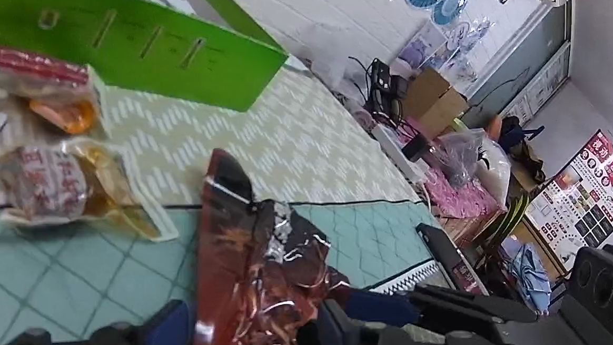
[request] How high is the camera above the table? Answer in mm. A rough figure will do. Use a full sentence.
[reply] The camera is 138 millimetres above the table.
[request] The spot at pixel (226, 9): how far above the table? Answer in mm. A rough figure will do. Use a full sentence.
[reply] Relative to the table, the height of the spot at pixel (226, 9) is 58 millimetres.
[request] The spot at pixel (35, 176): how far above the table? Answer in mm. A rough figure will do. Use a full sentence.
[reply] Relative to the table, the height of the spot at pixel (35, 176) is 25 millimetres.
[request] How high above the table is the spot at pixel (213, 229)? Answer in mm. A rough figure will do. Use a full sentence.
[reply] Relative to the table, the height of the spot at pixel (213, 229) is 17 millimetres.
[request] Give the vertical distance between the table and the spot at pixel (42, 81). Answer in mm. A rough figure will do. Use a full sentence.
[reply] Relative to the table, the height of the spot at pixel (42, 81) is 28 millimetres.
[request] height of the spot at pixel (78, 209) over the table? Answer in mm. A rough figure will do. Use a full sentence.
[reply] The spot at pixel (78, 209) is 18 millimetres above the table.
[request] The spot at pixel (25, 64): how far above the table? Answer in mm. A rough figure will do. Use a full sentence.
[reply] Relative to the table, the height of the spot at pixel (25, 64) is 31 millimetres.
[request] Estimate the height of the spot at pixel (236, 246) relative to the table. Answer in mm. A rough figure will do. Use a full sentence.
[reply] Measured up from the table, the spot at pixel (236, 246) is at 21 millimetres.
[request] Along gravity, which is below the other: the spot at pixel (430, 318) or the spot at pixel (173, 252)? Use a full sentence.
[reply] Of the spot at pixel (430, 318) and the spot at pixel (173, 252), the spot at pixel (173, 252) is lower.
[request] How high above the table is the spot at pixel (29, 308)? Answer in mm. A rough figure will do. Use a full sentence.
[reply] Measured up from the table, the spot at pixel (29, 308) is at 0 millimetres.
